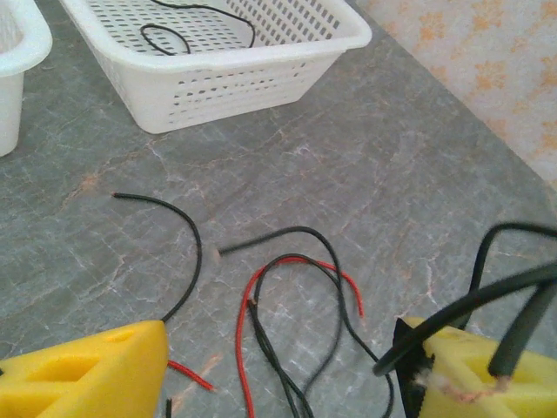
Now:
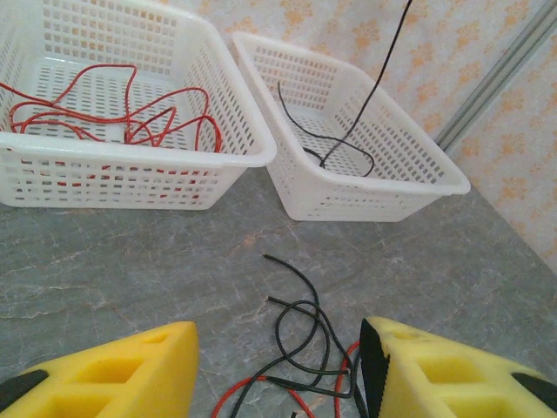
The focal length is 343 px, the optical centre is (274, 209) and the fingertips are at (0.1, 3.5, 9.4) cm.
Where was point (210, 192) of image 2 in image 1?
out of view
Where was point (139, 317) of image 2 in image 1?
out of view
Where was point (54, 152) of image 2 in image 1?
out of view
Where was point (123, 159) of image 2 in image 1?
out of view
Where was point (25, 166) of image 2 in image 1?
out of view
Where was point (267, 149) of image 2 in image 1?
[30, 37]
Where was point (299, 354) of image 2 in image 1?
[180, 312]
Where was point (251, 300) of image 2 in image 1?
[102, 263]
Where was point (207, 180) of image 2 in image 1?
out of view
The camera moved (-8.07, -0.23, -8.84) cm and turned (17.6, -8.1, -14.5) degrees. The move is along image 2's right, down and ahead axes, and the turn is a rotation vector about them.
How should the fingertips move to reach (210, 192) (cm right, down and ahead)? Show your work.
Same point in image 1: out of view, so can't triangulate
Depth by eye ≈ 34.2 cm
Right of the camera = (x - centre x) · depth / focal length = (210 - 274) · 34.2 / 343 = -6.4 cm
Down from the camera = (y - centre y) · depth / focal length = (192 - 209) · 34.2 / 343 = -1.7 cm
From the fingertips = (right, down, depth) - fingertips = (-6.4, -1.7, 34.2) - (0.1, 3.5, 9.4) = (-6.5, -5.2, 24.8) cm
Between the fingers? no
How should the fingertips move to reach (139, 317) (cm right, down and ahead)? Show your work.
Same point in image 1: out of view, so can't triangulate
Depth by eye ≈ 27.4 cm
Right of the camera = (x - centre x) · depth / focal length = (139 - 274) · 27.4 / 343 = -10.8 cm
Down from the camera = (y - centre y) · depth / focal length = (317 - 209) · 27.4 / 343 = 8.6 cm
From the fingertips = (right, down, depth) - fingertips = (-10.8, 8.6, 27.4) - (0.1, 3.5, 9.4) = (-10.9, 5.1, 18.0) cm
Between the fingers? no
